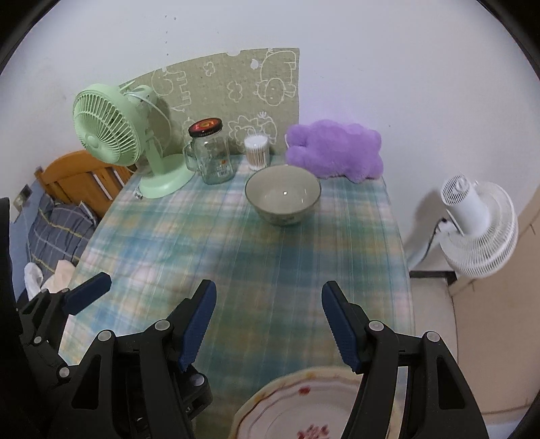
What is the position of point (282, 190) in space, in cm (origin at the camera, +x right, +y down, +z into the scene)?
(2.8, -7.5, 38.1)

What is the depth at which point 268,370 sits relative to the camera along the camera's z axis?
231 mm

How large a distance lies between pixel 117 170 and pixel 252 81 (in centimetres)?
55.1

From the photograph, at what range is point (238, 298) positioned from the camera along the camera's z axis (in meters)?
0.299

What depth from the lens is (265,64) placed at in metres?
0.338

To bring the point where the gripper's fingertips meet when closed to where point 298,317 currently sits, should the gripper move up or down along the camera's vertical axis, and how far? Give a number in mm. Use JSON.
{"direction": "down", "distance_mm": 85}

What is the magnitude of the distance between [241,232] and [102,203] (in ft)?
2.864

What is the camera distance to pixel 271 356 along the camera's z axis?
24.3 cm

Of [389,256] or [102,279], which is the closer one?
[102,279]

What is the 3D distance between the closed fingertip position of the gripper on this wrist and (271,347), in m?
0.172

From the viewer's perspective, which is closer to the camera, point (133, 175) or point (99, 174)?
point (133, 175)

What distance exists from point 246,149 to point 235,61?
21.4 centimetres

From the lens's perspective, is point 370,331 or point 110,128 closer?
point 370,331

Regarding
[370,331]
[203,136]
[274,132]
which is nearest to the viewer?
[370,331]

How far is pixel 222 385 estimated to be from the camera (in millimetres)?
220

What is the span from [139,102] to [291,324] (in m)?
0.518

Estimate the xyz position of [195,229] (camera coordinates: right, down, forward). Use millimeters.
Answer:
(-140, -3, 386)

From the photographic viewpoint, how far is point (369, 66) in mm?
295

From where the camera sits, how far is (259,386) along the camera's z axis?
21.8 cm

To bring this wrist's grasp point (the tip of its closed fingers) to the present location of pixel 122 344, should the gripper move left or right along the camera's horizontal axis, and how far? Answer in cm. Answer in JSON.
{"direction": "left", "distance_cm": 6.3}

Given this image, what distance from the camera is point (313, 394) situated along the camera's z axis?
0.174 metres

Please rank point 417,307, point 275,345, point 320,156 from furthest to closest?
point 417,307, point 320,156, point 275,345

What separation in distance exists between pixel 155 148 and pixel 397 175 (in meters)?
0.658

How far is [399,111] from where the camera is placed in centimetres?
35.8

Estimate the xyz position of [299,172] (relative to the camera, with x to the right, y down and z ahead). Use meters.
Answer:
(0.057, -0.108, 0.367)

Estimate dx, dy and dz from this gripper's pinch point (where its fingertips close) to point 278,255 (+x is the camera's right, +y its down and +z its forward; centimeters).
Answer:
(1.5, 0.3, 21.0)

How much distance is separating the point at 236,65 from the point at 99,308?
0.577 m
